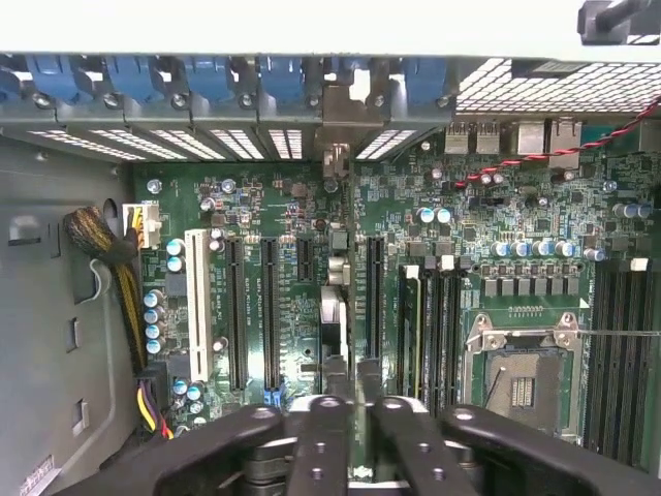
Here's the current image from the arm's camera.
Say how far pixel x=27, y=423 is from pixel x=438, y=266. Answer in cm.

20.1 cm

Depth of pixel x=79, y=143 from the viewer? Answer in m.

0.160 m

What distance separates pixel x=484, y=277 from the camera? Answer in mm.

247 mm

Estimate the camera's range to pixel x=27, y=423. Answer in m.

0.150 m

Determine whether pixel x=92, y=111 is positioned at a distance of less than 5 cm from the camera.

No

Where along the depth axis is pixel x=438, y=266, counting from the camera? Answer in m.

0.232 m

